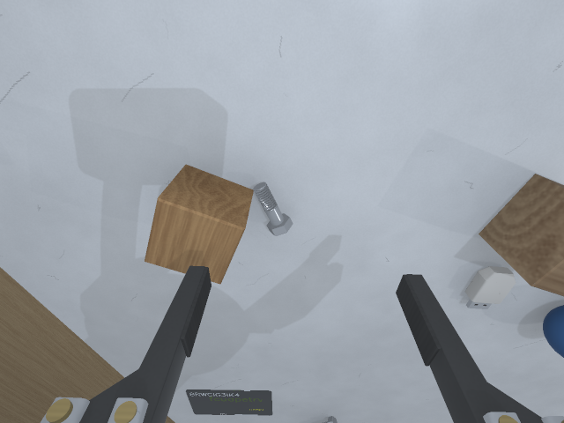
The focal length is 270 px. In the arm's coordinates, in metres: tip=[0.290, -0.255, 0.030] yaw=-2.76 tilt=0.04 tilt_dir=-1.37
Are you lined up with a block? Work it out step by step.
Block: pixel (198, 223)
Where the gripper would land: (298, 206)
Offset right in the image ≈ -0.045 m
Offset up in the image ≈ 0.013 m (measured parallel to the ground, though from here the point appears below the landing spot)
Image right, in the arm's axes = (cos(yaw), sin(yaw)) = (cos(-2.76), sin(-2.76)) = (-0.928, -0.372)
Image up, in the arm's axes = (-sin(yaw), cos(yaw)) = (0.372, -0.928)
Move = offset right × image right + offset up × image up = -0.045 × (-0.928, -0.372) + 0.013 × (0.372, -0.928) = (0.047, 0.005) m
Goal = tip + move = (0.290, -0.255) + (0.047, 0.005) = (0.337, -0.250) m
Length of the move = √(0.047² + 0.005²) = 0.047 m
Lined up (within 0.02 m)? 0.047 ≥ 0.02, so no
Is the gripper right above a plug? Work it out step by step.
Plug: pixel (489, 286)
Where the gripper would land: (298, 206)
Offset right in the image ≈ 0.125 m
Offset up in the image ≈ -0.049 m
Image right, in the arm's axes = (cos(yaw), sin(yaw)) = (cos(-2.76), sin(-2.76)) = (-0.928, -0.372)
Image up, in the arm's axes = (-sin(yaw), cos(yaw)) = (0.372, -0.928)
Move = offset right × image right + offset up × image up = 0.125 × (-0.928, -0.372) + (-0.049) × (0.372, -0.928) = (-0.134, -0.001) m
Goal = tip + move = (0.290, -0.255) + (-0.134, -0.001) = (0.156, -0.256) m
Length of the move = √((-0.134)² + (-0.001)²) = 0.134 m
Lined up (within 0.02 m)? 0.134 ≥ 0.02, so no
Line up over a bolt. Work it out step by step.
Bolt: pixel (272, 211)
Where the gripper would land: (298, 206)
Offset right in the image ≈ -0.015 m
Offset up in the image ≈ 0.003 m
Image right, in the arm's axes = (cos(yaw), sin(yaw)) = (cos(-2.76), sin(-2.76)) = (-0.928, -0.372)
Image up, in the arm's axes = (-sin(yaw), cos(yaw)) = (0.372, -0.928)
Move = offset right × image right + offset up × image up = -0.015 × (-0.928, -0.372) + 0.003 × (0.372, -0.928) = (0.015, 0.003) m
Goal = tip + move = (0.290, -0.255) + (0.015, 0.003) = (0.305, -0.252) m
Length of the move = √(0.015² + 0.003²) = 0.015 m
Lined up to begin with (within 0.02 m)? 0.015 < 0.02, so yes
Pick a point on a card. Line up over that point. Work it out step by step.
Card: pixel (230, 402)
Where the gripper would land: (298, 206)
Offset right in the image ≈ -0.056 m
Offset up in the image ≈ -0.238 m
Image right, in the arm's axes = (cos(yaw), sin(yaw)) = (cos(-2.76), sin(-2.76)) = (-0.928, -0.372)
Image up, in the arm's axes = (-sin(yaw), cos(yaw)) = (0.372, -0.928)
Move = offset right × image right + offset up × image up = -0.056 × (-0.928, -0.372) + (-0.238) × (0.372, -0.928) = (-0.037, 0.242) m
Goal = tip + move = (0.290, -0.255) + (-0.037, 0.242) = (0.253, -0.013) m
Length of the move = √((-0.037)² + 0.242²) = 0.245 m
Lined up to begin with (within 0.02 m)? 0.245 ≥ 0.02, so no
